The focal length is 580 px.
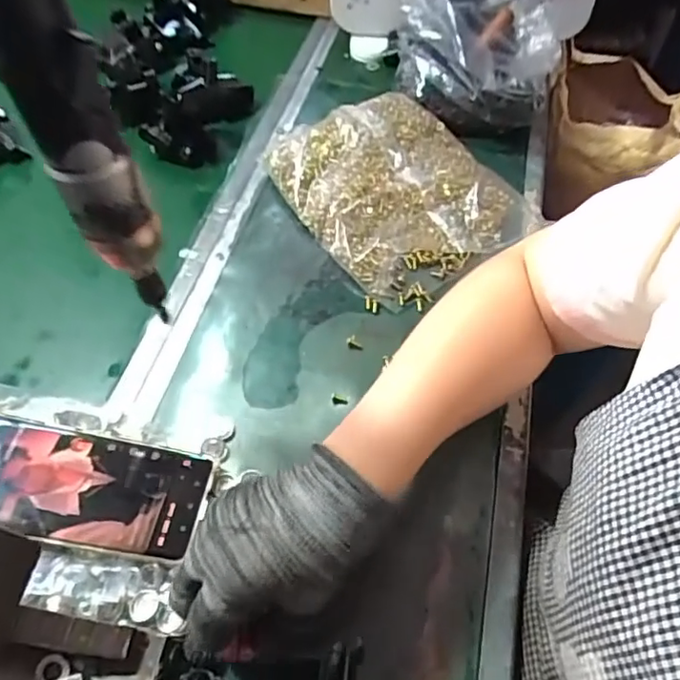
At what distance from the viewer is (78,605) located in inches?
14.07

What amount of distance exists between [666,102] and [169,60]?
0.72 m

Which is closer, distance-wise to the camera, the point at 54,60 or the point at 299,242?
the point at 54,60

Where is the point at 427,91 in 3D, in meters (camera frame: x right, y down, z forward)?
(0.099, -0.275, 0.650)

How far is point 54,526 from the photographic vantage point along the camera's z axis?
381 mm

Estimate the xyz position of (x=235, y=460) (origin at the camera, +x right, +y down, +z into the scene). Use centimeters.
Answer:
(-7.6, 8.9, 43.8)

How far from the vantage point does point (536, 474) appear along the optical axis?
1.468 ft

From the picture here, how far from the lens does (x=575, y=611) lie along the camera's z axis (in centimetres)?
26.1

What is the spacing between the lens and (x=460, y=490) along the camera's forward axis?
424mm

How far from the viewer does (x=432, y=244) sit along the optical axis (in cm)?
56.6

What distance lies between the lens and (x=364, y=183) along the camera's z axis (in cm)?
57.9

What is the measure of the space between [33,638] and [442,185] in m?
0.49

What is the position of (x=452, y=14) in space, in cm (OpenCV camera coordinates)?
(11.2, -31.9, 57.7)

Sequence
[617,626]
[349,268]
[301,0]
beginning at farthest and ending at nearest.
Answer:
[301,0], [349,268], [617,626]

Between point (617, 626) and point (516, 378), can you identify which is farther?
point (516, 378)

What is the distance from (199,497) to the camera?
40.8 cm

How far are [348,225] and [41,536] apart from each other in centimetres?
35.4

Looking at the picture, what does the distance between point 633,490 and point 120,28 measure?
78.9 cm

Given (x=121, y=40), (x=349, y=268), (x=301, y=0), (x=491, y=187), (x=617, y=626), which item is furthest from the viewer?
(x=301, y=0)

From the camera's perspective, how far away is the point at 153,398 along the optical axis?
463 mm

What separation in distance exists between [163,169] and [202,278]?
170 mm

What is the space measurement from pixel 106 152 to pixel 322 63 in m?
0.54

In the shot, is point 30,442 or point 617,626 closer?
point 617,626
